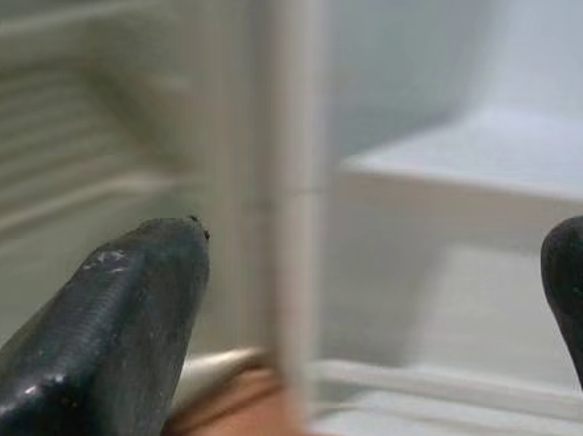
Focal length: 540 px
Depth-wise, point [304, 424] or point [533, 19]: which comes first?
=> point [533, 19]
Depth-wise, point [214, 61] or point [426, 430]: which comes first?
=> point [214, 61]
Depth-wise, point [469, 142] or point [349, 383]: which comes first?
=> point [469, 142]
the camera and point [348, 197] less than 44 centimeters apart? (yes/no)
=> yes
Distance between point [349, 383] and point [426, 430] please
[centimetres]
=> 11.4 centimeters
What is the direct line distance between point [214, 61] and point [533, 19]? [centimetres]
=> 23.5 centimeters
